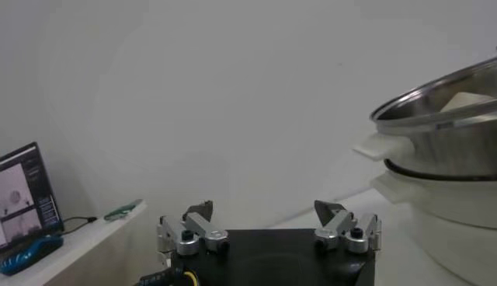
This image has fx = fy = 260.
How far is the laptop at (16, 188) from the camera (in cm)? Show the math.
Actual span ≈ 22.9 cm
Opposite edges: (6, 154), (31, 235)
Apparent span = √((31 - 6)² + (235 - 154)²) = 85 px
Depth = focal length · actual span / apparent span = 260 · 22.9 / 85 = 70.0 cm
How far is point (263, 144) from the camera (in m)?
0.678
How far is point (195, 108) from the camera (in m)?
0.684
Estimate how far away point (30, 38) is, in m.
0.706
